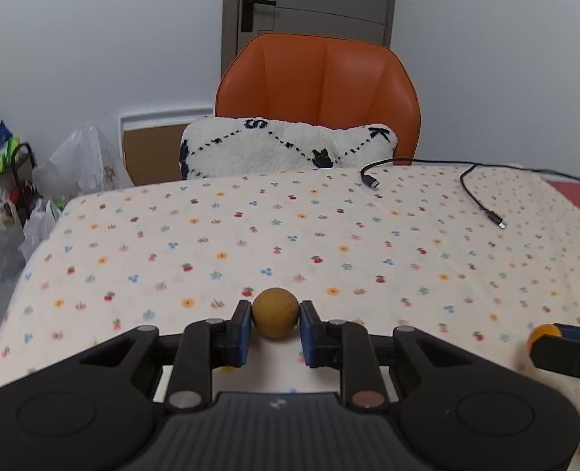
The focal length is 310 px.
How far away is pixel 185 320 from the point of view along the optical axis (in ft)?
0.551

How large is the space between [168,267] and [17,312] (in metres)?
0.118

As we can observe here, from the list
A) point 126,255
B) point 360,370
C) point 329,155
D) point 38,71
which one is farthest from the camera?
point 38,71

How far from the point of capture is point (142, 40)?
1.085 m

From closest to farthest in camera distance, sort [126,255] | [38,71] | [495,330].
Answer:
[495,330] → [126,255] → [38,71]

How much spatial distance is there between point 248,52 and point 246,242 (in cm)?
63.0

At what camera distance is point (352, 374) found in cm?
7.3

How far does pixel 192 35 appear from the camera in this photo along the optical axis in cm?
115.4

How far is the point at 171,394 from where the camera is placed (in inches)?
2.38

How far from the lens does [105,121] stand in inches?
48.69

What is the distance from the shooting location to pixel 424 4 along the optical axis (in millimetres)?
1096

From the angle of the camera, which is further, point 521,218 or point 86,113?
point 86,113

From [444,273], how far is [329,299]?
9.8cm

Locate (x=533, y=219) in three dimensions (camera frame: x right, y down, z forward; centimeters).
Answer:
(31.2, -2.0, 30.9)

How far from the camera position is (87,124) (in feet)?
3.538

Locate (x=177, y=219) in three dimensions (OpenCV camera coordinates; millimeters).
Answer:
(-93, -13, 248)

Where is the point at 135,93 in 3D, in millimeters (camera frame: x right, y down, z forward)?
(-716, -664, 1222)

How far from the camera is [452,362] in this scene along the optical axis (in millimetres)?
79

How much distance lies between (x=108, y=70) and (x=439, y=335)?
154.4cm

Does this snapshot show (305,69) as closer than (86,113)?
Yes

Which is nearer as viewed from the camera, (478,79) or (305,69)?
(305,69)

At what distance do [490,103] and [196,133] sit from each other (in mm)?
1072

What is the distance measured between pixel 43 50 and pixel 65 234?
1.440m
